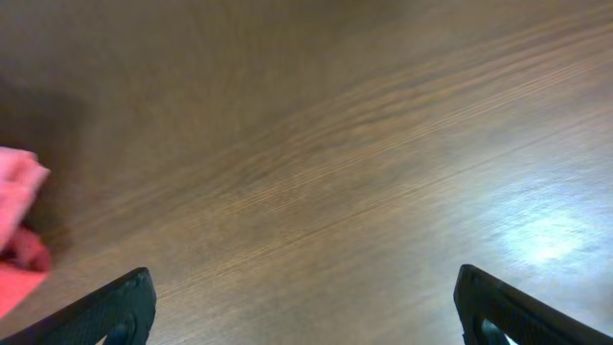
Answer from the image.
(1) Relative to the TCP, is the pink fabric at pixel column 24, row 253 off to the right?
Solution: nope
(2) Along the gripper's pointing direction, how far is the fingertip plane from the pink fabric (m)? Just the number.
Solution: 0.110
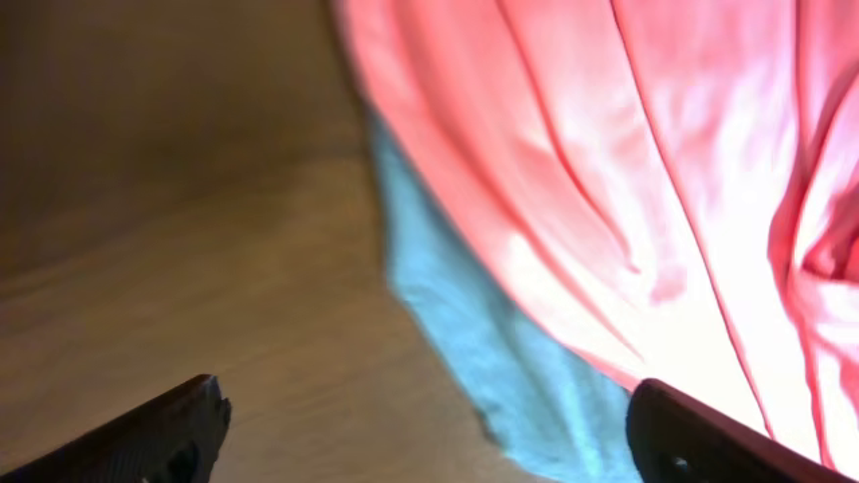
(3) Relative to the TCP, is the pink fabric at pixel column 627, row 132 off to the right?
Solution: yep
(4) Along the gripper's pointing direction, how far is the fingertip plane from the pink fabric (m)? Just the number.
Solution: 0.125
